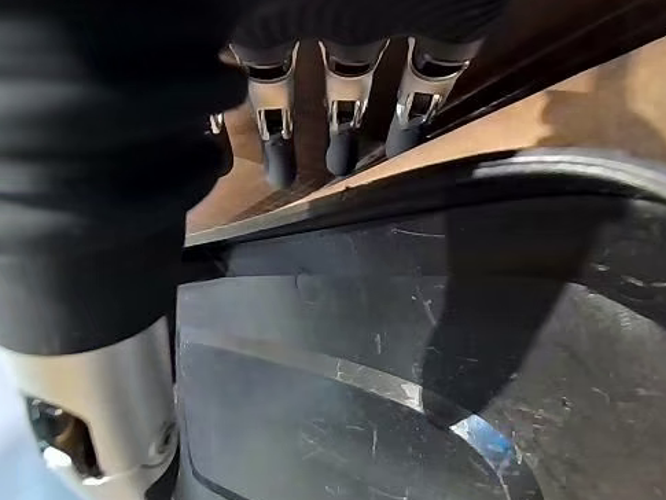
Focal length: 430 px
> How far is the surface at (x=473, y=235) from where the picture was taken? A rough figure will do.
10 cm
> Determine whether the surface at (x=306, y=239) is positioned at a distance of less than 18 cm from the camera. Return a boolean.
true
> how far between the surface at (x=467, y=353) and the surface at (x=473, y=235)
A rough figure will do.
3 cm
